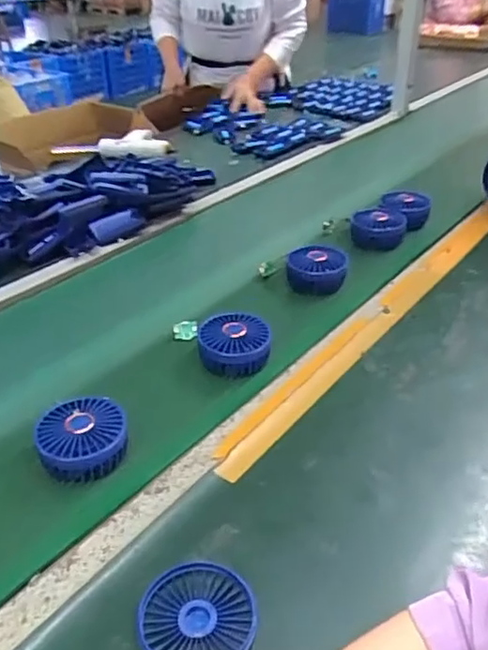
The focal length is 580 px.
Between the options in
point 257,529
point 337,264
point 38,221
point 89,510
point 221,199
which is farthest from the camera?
point 221,199

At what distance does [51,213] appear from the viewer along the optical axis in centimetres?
92.0

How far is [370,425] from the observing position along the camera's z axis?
611mm

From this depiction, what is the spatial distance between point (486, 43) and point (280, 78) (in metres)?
0.952

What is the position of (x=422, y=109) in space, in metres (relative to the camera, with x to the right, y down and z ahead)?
(0.467, -0.564, 1.555)

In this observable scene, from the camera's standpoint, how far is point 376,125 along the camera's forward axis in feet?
4.806

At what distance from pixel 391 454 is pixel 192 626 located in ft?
0.858

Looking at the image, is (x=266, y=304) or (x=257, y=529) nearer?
(x=257, y=529)

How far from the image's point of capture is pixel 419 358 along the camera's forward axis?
27.38 inches

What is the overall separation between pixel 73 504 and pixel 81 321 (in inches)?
11.04

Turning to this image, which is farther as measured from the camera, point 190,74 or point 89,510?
point 190,74

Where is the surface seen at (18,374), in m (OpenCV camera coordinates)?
(-0.263, 0.058, 0.674)

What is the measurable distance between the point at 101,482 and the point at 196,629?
7.52 inches

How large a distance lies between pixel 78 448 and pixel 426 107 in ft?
4.570

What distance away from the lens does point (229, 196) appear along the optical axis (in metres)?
1.103

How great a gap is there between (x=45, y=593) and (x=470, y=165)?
1151mm

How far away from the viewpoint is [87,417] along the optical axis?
564 millimetres

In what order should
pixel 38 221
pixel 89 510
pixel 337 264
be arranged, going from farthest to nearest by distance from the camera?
pixel 38 221, pixel 337 264, pixel 89 510

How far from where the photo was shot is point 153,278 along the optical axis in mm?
888

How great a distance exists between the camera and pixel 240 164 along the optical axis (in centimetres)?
122.5

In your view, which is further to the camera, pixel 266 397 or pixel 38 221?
pixel 38 221

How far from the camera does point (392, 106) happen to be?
4.961ft

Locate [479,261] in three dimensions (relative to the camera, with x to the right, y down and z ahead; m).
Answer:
(0.348, -0.094, 0.875)
